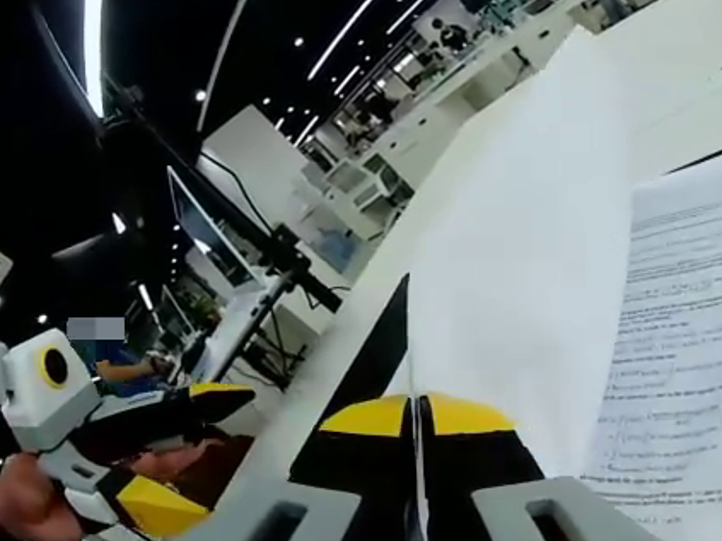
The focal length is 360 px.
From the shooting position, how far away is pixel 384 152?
288.5cm

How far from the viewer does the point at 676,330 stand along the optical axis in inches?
5.26

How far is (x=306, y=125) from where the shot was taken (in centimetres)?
552.1

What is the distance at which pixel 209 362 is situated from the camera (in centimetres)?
60.2

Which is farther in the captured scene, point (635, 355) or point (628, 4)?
point (628, 4)

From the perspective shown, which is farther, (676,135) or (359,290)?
(359,290)

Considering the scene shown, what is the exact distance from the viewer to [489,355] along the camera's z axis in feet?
0.837

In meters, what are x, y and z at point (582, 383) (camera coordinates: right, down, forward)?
(0.122, 0.067, 0.169)

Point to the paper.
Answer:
[535,253]

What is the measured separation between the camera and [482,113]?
93.7cm

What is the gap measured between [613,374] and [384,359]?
0.889ft

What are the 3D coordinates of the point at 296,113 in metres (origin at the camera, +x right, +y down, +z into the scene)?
(-1.128, -2.550, 5.498)

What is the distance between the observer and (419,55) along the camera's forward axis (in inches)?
194.39

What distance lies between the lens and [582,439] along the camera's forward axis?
14.5cm

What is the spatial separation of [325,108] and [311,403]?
19.204 ft

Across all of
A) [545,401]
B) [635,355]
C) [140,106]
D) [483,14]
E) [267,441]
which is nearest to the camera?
[635,355]

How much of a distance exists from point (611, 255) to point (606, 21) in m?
4.601

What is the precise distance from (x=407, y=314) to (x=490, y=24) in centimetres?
561.7
